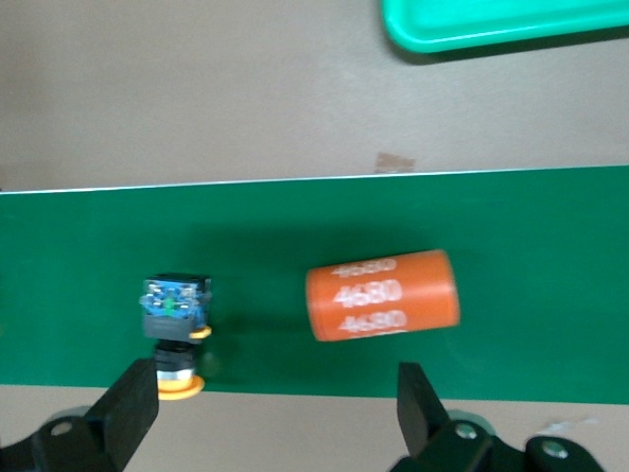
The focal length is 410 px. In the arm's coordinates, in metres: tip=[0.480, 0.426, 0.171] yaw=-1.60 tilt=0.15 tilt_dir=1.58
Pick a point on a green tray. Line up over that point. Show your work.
Green tray: pixel (438, 9)
Where the gripper would land: (325, 269)
Error right in the picture ≈ 0.084 m
Error up in the picture ≈ 0.197 m
Picture right, in the arm's axes = (cos(yaw), sin(yaw)) = (cos(-1.60), sin(-1.60)) = (-0.029, -1.000)
Picture up, in the arm's axes = (-sin(yaw), cos(yaw)) = (1.000, -0.029)
Move = error right × picture right + error up × picture up = 0.084 × (-0.029, -1.000) + 0.197 × (1.000, -0.029) = (0.195, -0.090) m
Target = tip + move = (0.480, 0.426) + (0.195, -0.090) = (0.675, 0.336) m
Distance to move = √(0.195² + (-0.090)²) = 0.215 m
Lined up before the move (within 0.02 m)? 0.215 ≥ 0.02, so no
